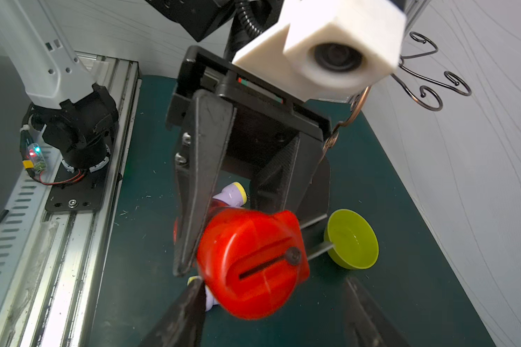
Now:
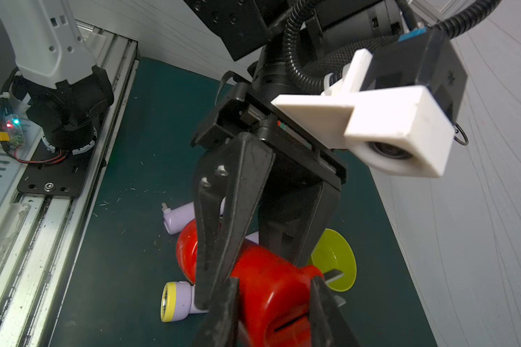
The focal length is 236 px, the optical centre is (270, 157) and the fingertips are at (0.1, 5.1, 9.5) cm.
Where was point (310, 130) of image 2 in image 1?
[275, 82]
